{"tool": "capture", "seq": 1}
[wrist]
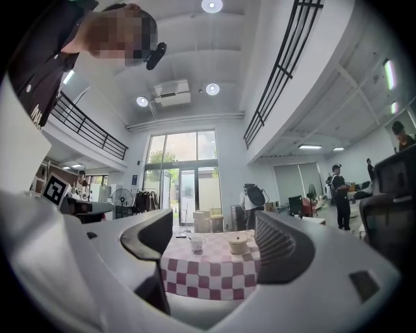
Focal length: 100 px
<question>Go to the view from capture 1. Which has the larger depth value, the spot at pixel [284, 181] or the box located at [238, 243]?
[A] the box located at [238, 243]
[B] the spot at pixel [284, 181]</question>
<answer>B</answer>
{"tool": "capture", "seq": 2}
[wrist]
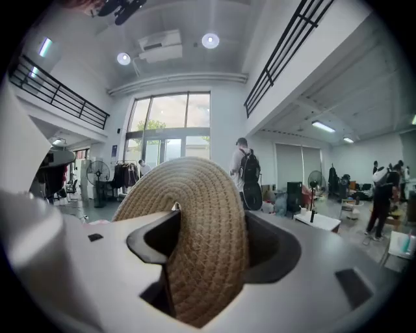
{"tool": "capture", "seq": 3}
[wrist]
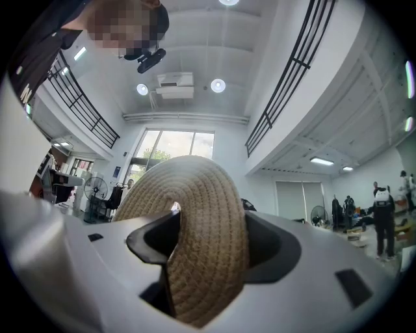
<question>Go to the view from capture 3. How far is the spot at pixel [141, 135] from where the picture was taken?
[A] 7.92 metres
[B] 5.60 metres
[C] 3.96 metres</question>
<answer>C</answer>
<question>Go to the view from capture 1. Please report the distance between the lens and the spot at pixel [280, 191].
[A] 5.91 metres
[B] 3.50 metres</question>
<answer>B</answer>
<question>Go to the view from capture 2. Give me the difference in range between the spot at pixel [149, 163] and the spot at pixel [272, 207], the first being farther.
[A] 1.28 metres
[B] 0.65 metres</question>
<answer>A</answer>
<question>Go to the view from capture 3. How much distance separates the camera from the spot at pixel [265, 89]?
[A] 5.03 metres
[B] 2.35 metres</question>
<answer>B</answer>
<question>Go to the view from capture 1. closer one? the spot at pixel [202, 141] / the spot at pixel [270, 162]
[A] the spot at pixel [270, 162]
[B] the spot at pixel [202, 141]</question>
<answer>A</answer>
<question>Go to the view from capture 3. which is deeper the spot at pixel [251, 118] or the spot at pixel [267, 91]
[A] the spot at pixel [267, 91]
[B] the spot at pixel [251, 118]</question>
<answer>B</answer>
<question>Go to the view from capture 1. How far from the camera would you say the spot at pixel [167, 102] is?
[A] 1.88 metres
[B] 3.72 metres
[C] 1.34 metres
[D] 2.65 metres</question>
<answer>B</answer>
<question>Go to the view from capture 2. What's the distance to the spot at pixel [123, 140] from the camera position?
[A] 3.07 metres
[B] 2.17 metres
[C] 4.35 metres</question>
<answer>A</answer>
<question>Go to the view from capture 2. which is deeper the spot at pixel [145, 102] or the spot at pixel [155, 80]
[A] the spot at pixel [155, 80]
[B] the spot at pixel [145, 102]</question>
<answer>B</answer>
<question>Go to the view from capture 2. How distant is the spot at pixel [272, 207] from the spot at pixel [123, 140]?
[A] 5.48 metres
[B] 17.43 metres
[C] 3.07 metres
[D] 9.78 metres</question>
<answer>A</answer>
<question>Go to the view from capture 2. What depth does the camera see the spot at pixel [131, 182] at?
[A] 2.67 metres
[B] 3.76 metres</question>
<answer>A</answer>
